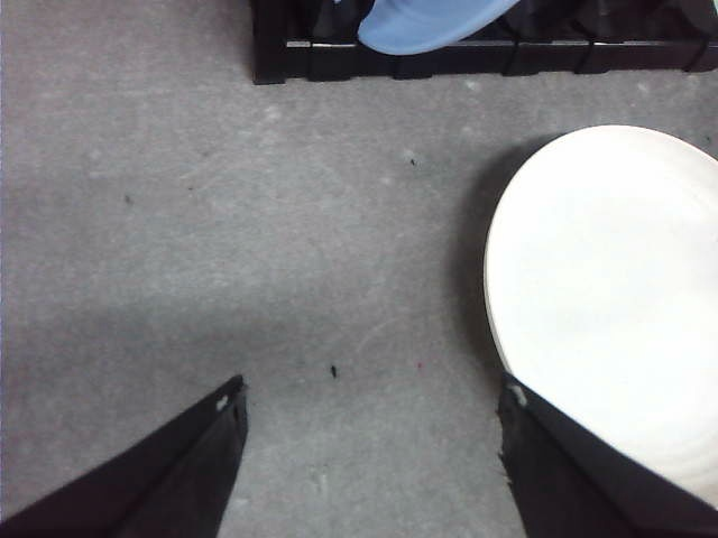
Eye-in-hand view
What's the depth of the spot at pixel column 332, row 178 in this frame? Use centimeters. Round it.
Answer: That's 27 centimeters.
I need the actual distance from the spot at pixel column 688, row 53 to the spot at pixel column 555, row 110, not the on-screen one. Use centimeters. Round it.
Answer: About 11 centimeters apart.
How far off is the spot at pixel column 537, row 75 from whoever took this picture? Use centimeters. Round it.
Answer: I'd say 33 centimeters.
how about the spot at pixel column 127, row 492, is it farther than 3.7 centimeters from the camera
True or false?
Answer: true
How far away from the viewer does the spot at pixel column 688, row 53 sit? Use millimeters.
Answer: I'd estimate 350 millimeters.
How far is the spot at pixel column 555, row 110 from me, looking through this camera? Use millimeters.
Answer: Roughly 326 millimeters.
